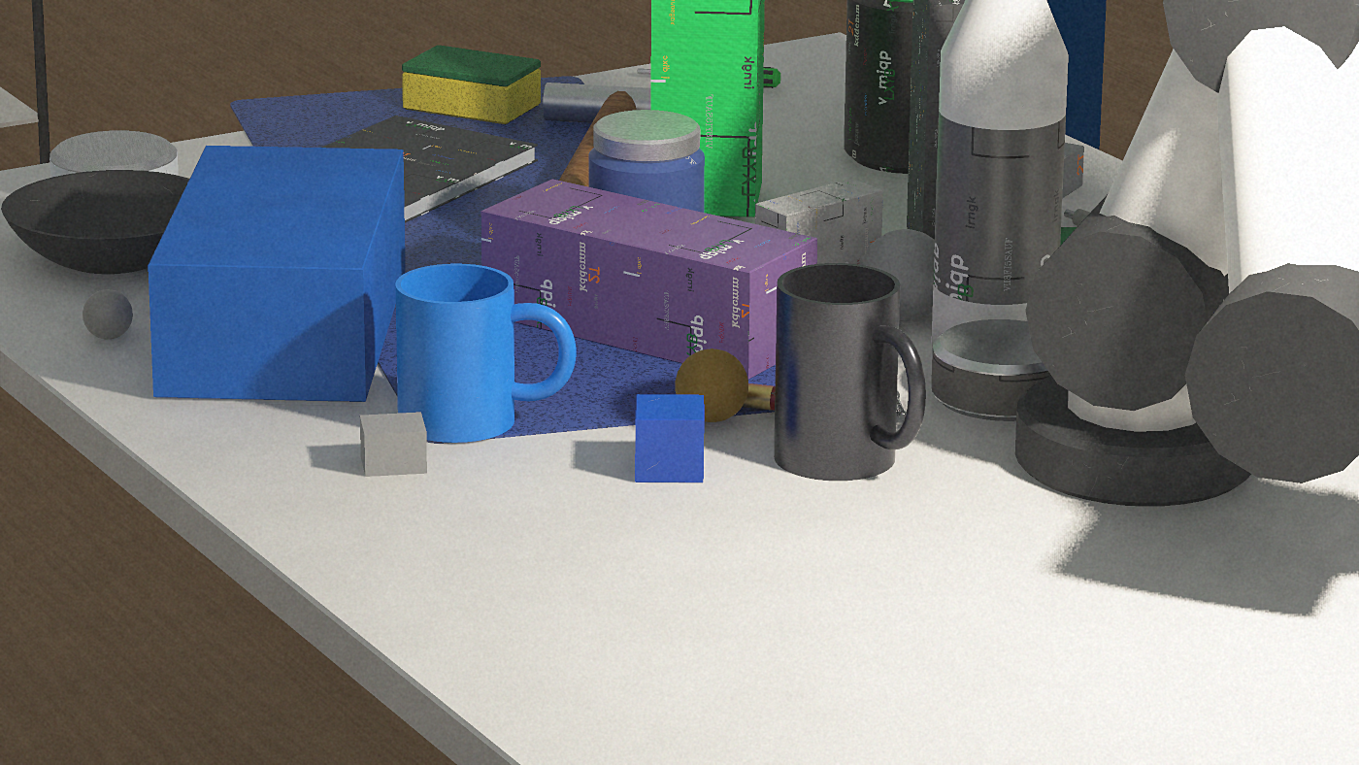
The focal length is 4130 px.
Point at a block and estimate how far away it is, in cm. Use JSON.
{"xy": [669, 438], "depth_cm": 231.4}
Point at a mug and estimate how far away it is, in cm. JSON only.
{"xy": [467, 350], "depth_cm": 235.5}
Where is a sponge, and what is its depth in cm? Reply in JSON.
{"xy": [471, 84], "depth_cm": 293.3}
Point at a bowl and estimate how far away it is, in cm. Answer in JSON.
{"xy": [95, 217], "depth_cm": 270.7}
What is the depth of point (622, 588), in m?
2.19
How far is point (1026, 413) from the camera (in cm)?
233.5
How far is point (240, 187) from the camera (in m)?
2.54
